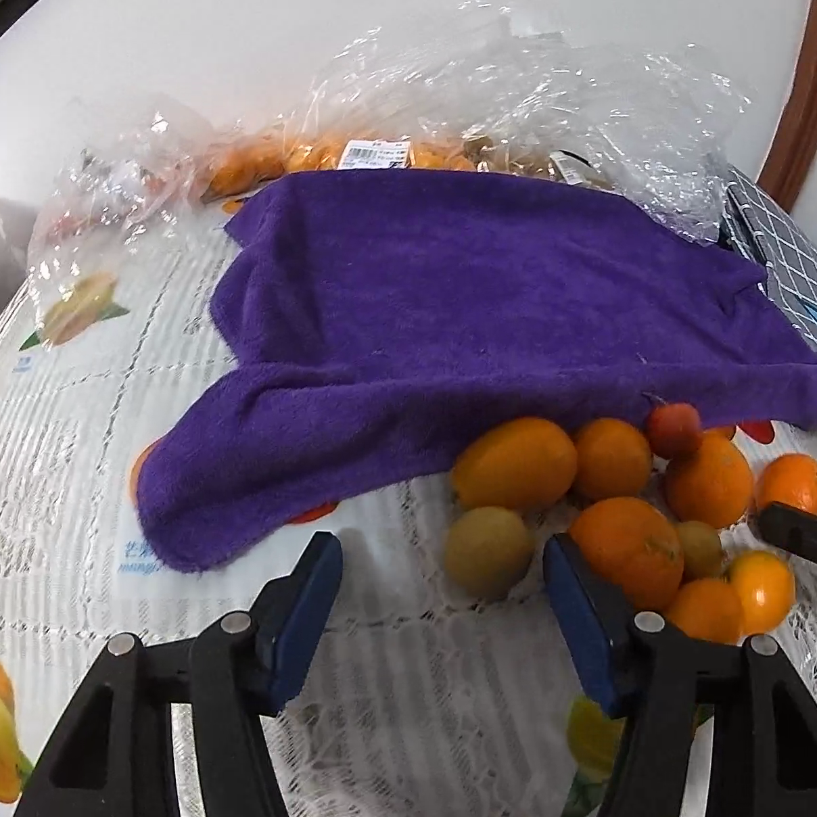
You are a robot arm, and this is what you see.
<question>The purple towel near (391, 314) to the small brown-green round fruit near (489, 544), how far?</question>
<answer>Around 12.4 cm.</answer>
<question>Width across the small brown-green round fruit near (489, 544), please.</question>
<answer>Around 2.5 cm.</answer>
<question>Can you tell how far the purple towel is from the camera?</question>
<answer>Around 19.1 cm.</answer>
